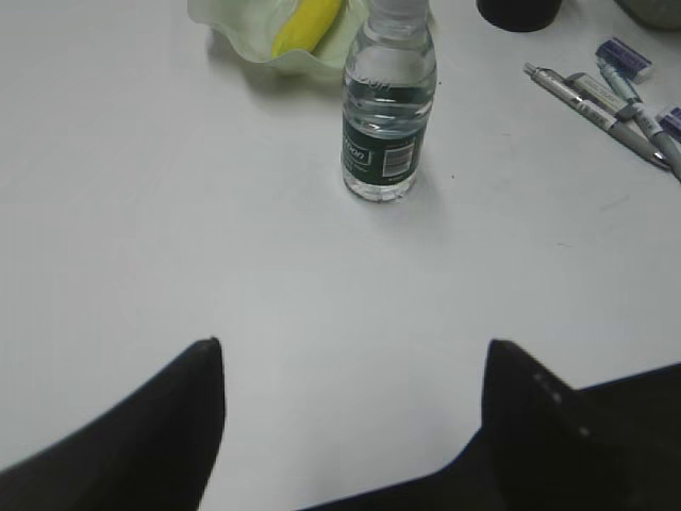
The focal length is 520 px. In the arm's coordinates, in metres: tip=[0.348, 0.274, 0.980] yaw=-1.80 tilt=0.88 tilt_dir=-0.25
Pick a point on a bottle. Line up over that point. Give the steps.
Bottle: at (389, 105)
Where the gripper would land: (337, 476)
Offset right in the image: about 0.028 m
Offset up in the image: about 0.190 m
Image right, in the arm's axes = (cos(yaw), sin(yaw)) = (cos(-1.80), sin(-1.80)) = (-0.227, -0.974)
Image up, in the arm's axes = (-sin(yaw), cos(yaw)) = (0.974, -0.227)
Move = offset right * image right + offset up * image up = 0.028 * (-0.227, -0.974) + 0.190 * (0.974, -0.227) = (0.179, -0.070) m
Target = tip + move = (0.348, 0.274) + (0.179, -0.070) = (0.527, 0.204) m
Distance to move = sqrt(0.179^2 + (-0.070)^2) = 0.192 m
Lined up before moving (within 0.02 m)? 0.192 >= 0.02, so no
